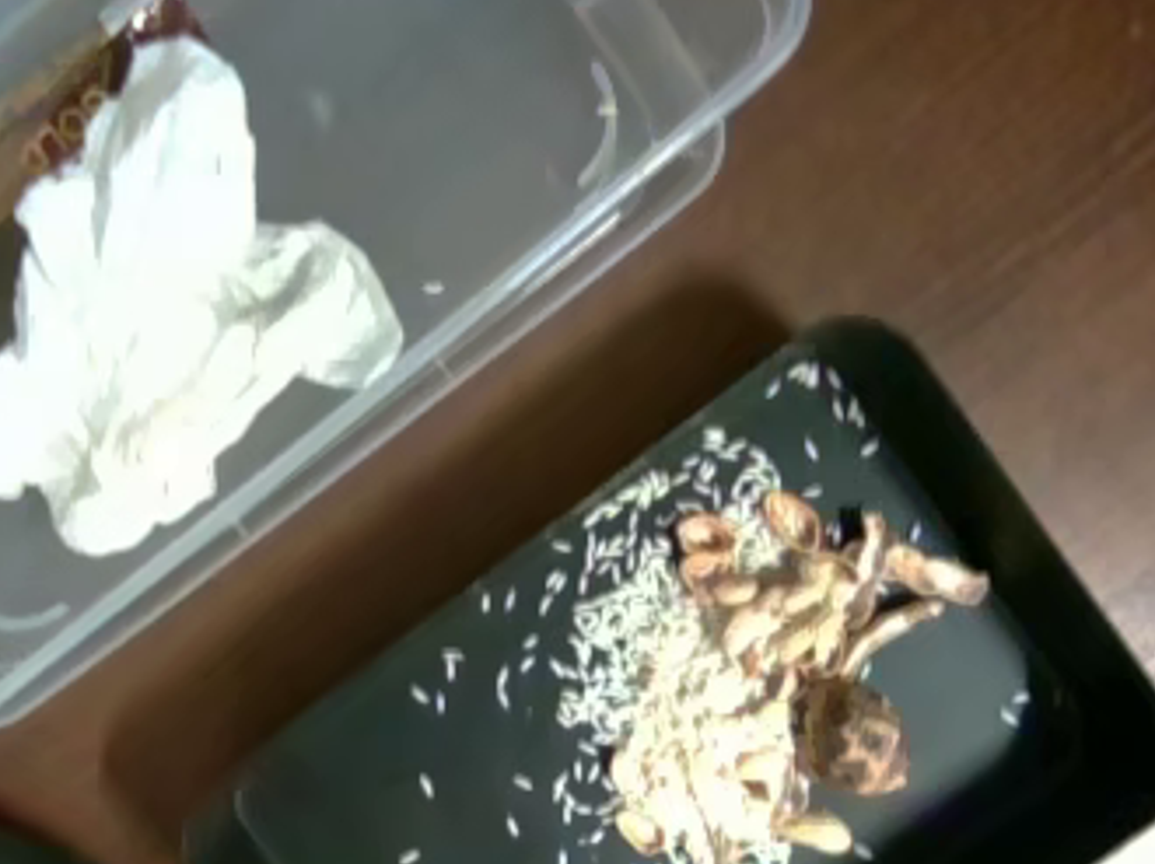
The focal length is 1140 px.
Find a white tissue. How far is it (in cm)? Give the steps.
Position in the image: (190, 306)
Opposite edges: (28, 190), (219, 454)
Size in the image = √((219 - 28)² + (454 - 190)²) = 326 px
Actual size ≈ 9.1 cm
Distance = focal length × actual size / size in the image = 1140 × 9.1 / 326 = 31.8 cm
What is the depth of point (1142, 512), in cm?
37.3
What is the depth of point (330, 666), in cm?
38.5
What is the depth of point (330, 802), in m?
0.39
